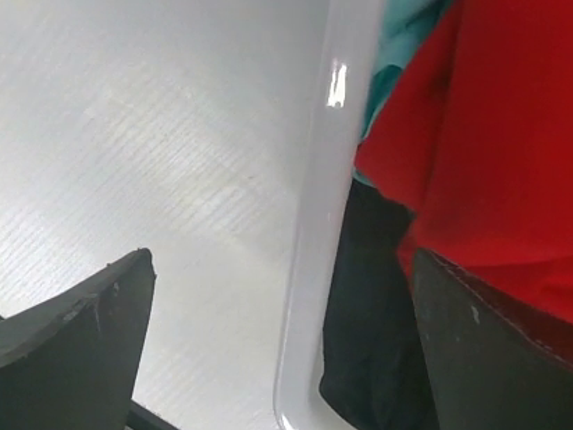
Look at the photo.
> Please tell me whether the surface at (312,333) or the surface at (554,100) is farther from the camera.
surface at (312,333)
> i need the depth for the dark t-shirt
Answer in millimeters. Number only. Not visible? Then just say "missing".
184
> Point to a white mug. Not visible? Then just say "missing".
missing
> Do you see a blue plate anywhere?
No.
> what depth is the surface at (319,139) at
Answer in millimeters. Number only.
147
